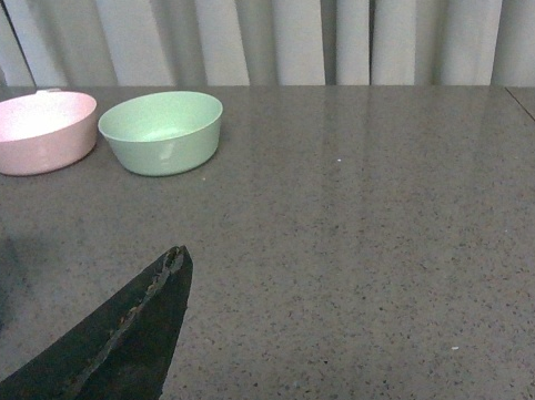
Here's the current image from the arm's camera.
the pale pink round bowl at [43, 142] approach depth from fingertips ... 11.2 inches
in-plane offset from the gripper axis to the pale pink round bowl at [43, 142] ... 10.6 inches to the left / 4.9 inches down
